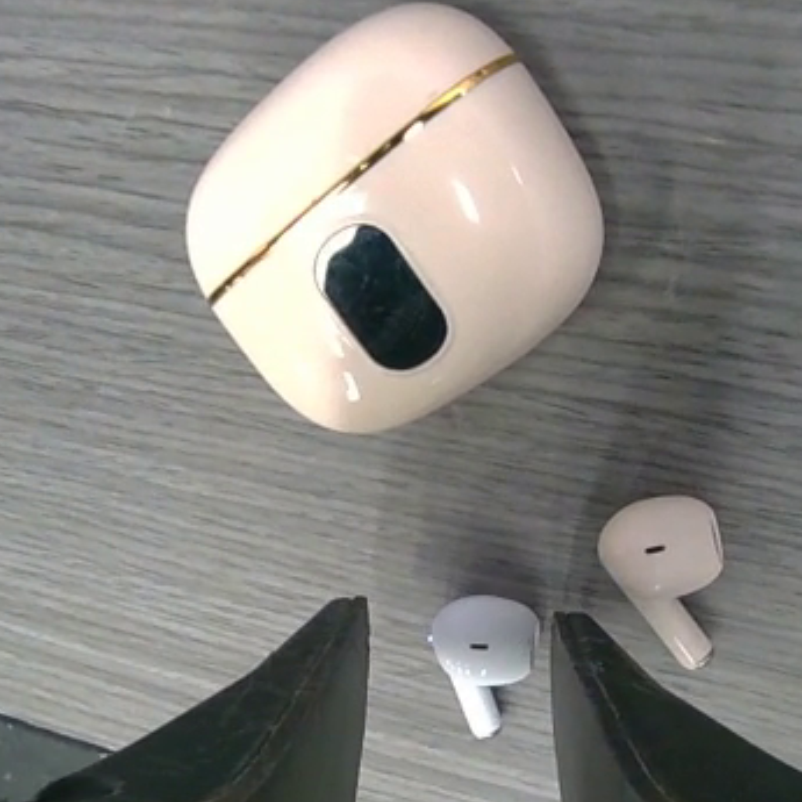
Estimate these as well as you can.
gripper aperture needed for the charging case?
[A] 5.1 cm [B] 3.0 cm
Answer: [A]
